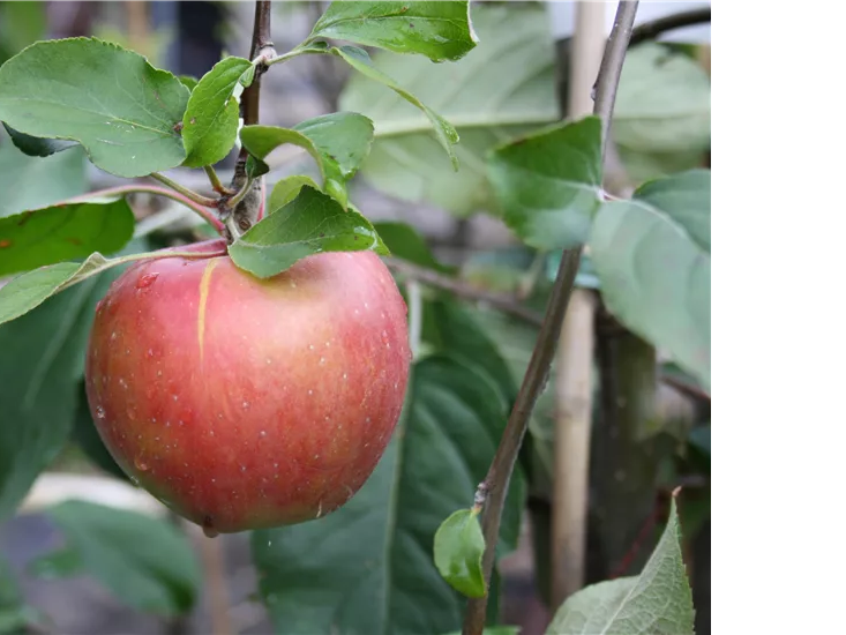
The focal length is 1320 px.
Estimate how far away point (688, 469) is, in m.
0.499
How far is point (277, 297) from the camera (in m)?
0.289
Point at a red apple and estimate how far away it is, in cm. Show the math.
Pixel: (248, 383)
Opposite edges: (88, 397), (406, 370)
Size in pixels = √((406 - 88)² + (397 - 370)²) = 319 px
True size ≈ 7.1 cm
Distance = focal length × true size / size in pixels = 1320 × 7.1 / 319 = 29.4 cm
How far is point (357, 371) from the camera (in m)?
0.292
